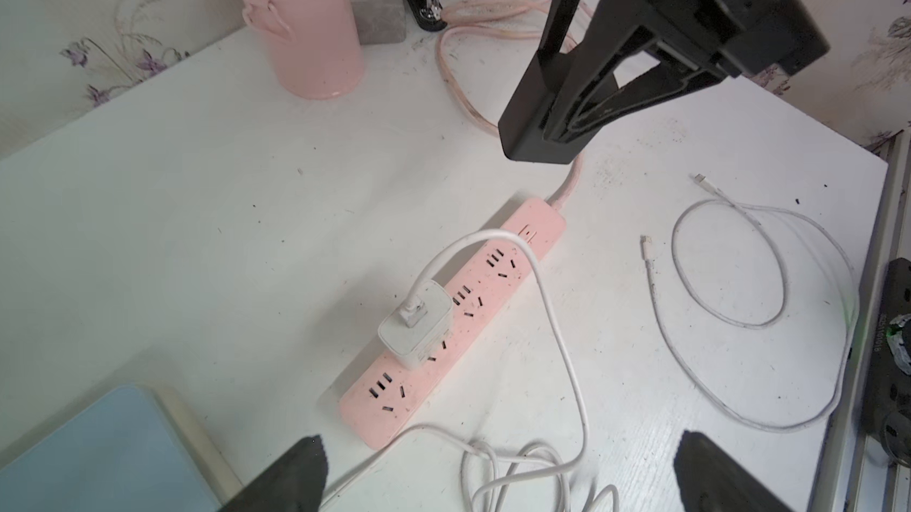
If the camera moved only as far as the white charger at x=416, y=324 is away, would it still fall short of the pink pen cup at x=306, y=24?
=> yes
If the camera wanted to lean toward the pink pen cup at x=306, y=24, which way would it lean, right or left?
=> left
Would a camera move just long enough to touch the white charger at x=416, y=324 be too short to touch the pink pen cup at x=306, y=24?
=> yes
